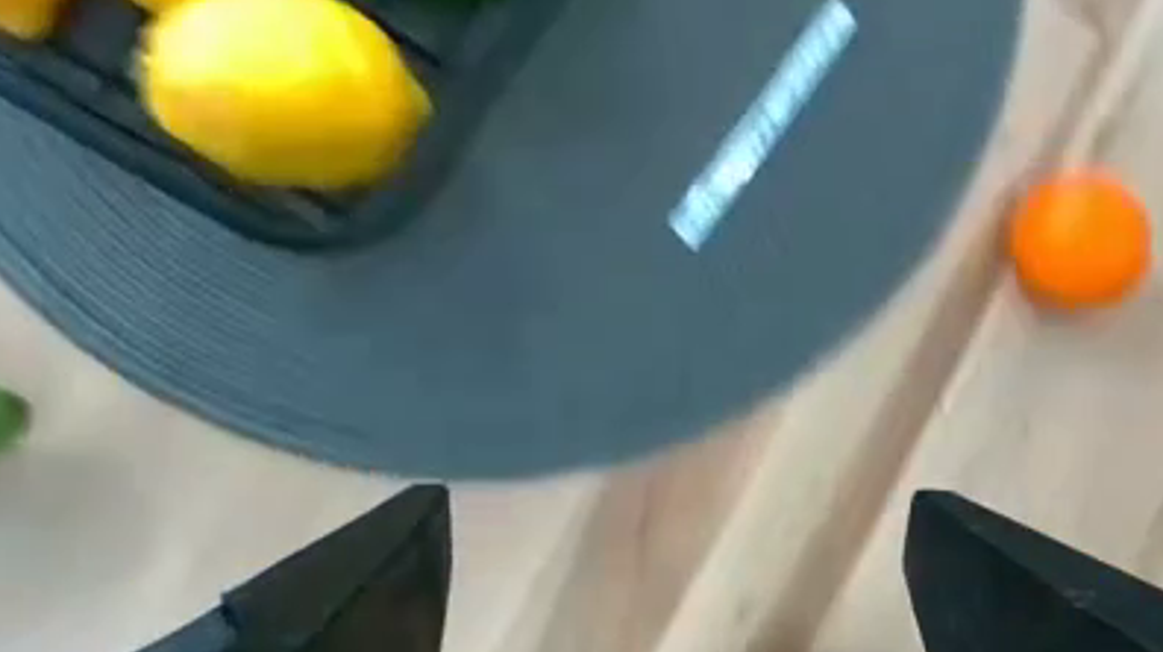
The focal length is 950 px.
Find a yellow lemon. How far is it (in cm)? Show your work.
Location: (283, 86)
Opposite edges: (229, 168), (333, 1)
Size in pixels = √((333 − 229)² + (168 − 1)²) = 197 px
True size ≈ 5.0 cm
Depth = focal length × true size ÷ size in pixels = 950 × 5.0 ÷ 197 = 24.1 cm
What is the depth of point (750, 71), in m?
0.31
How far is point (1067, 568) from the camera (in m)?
0.08
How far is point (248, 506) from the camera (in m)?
0.27
